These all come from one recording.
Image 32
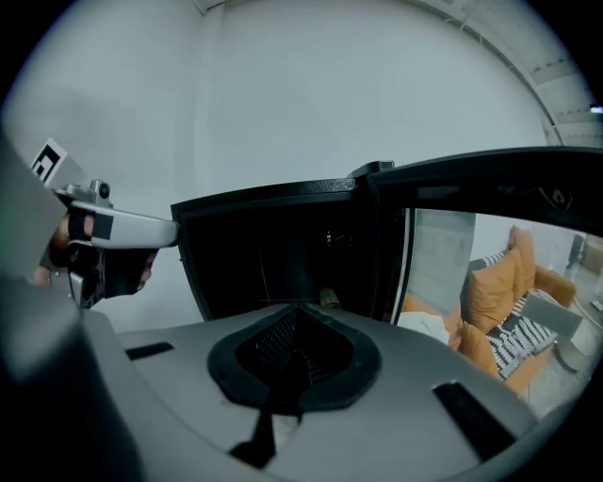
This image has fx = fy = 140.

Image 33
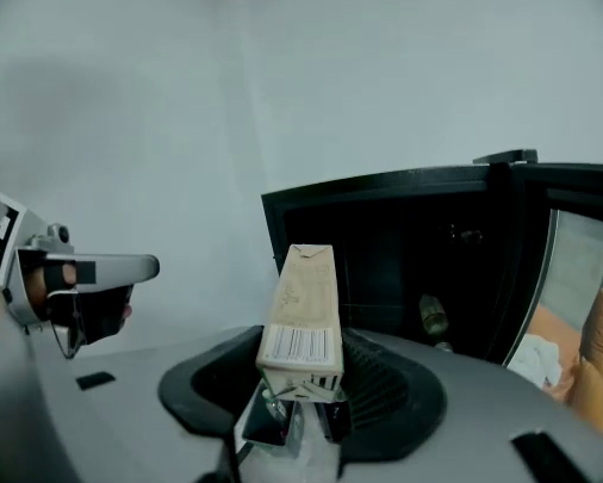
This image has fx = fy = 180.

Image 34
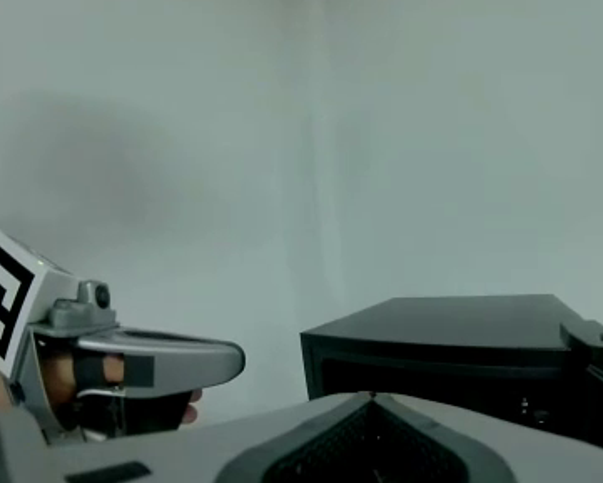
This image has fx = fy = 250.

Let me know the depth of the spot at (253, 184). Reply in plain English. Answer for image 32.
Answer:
Roughly 0.539 meters.
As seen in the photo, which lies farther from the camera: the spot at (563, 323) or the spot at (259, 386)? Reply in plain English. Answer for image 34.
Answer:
That's the spot at (259, 386).
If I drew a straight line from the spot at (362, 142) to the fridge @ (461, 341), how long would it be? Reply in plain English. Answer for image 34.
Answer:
Best guess: 0.608 meters.
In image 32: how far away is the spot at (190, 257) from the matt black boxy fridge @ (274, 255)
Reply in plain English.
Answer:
Best guess: 0.324 meters.
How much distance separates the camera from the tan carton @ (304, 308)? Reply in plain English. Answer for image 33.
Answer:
Its depth is about 0.099 meters.
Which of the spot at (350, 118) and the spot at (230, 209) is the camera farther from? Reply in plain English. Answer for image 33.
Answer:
It's the spot at (230, 209).
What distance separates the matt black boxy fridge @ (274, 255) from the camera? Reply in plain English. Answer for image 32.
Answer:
Its depth is about 0.538 meters.
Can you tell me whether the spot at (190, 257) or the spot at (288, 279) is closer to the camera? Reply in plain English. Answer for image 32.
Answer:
Pretty sure it's the spot at (190, 257).
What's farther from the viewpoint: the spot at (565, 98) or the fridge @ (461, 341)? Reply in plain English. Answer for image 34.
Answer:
the spot at (565, 98)
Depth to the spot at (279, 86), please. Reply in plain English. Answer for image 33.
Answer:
Depth: 0.525 meters.
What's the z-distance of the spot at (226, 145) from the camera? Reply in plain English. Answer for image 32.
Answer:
It's about 0.499 meters away.
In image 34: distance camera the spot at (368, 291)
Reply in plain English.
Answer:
Depth: 0.656 meters.
